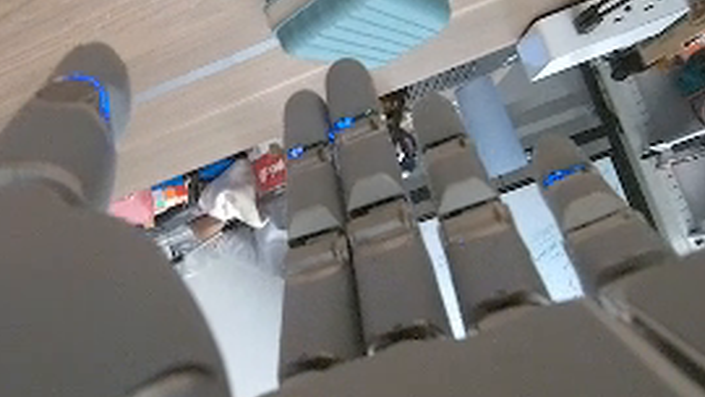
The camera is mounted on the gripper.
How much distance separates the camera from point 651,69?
About 227.7 cm from the camera.

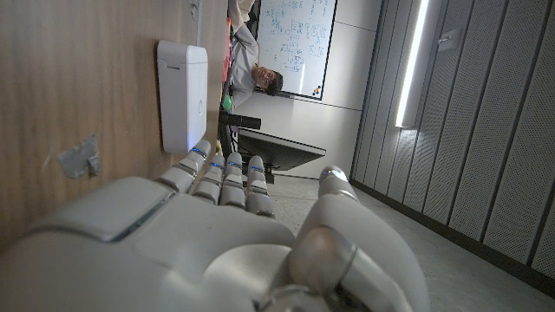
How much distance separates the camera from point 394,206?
About 177.4 cm from the camera.

